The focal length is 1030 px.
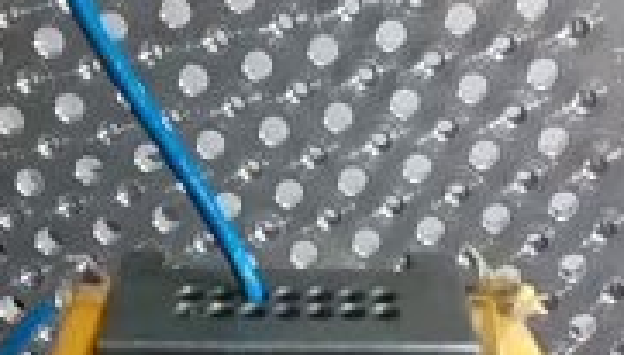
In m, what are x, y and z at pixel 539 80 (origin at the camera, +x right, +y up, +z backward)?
(0.066, 0.028, -0.304)

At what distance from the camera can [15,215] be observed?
1.088ft

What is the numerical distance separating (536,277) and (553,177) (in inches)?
1.26

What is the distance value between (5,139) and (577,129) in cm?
17.4

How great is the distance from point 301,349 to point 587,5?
0.683 feet

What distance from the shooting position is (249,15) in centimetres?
30.6

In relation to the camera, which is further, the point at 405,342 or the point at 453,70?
the point at 453,70

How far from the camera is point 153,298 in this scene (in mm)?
125

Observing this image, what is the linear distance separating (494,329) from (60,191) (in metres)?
0.223

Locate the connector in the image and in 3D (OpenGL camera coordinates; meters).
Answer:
(284, 339), at (-0.003, -0.019, -0.117)

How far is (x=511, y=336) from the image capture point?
0.127 m

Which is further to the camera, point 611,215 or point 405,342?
point 611,215

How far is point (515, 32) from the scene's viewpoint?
30.1 cm

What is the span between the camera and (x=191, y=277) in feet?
0.424

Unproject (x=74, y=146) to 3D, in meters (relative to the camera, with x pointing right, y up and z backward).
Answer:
(-0.074, 0.010, -0.321)

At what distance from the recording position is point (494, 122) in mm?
308

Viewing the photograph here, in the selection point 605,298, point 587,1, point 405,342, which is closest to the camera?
point 405,342

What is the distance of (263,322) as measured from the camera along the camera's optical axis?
0.395 ft
